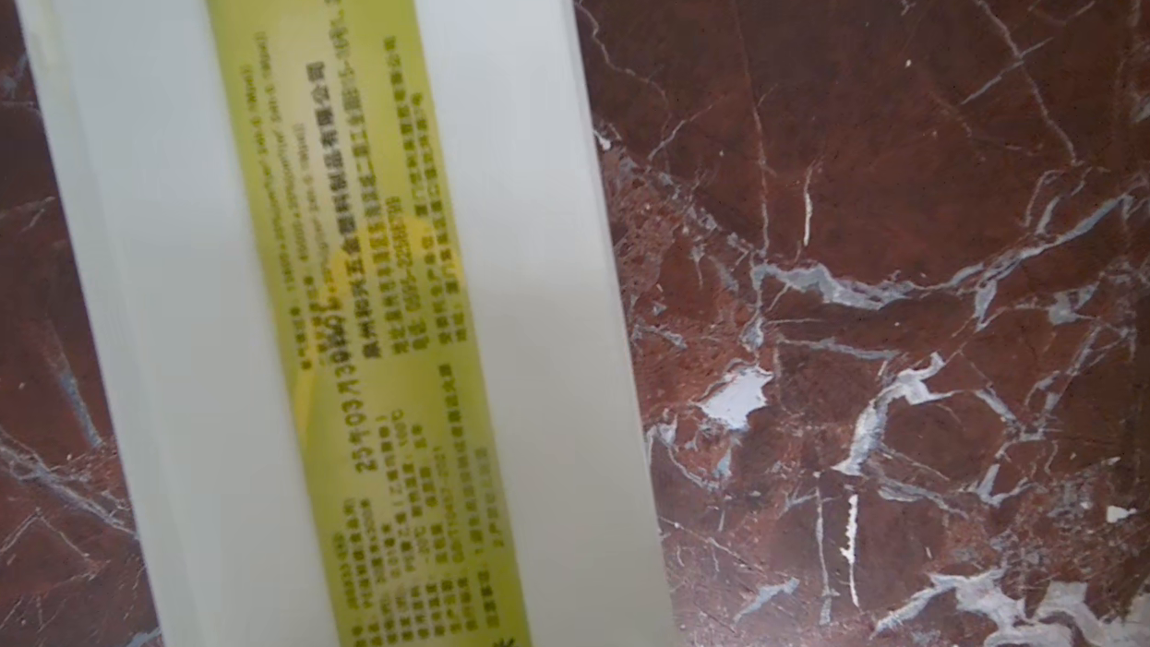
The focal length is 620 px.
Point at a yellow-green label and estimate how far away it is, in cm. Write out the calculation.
Position in the image: (316, 22)
Edges: (306, 479), (493, 442)
Span in pixels = √((493 − 306)² + (479 − 442)²) = 191 px
True span ≈ 2.9 cm
Distance from the camera = focal length × true span / span in pixels = 620 × 2.9 / 191 = 9.4 cm
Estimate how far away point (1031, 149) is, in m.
0.178
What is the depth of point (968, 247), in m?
0.180
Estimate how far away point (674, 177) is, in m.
0.179
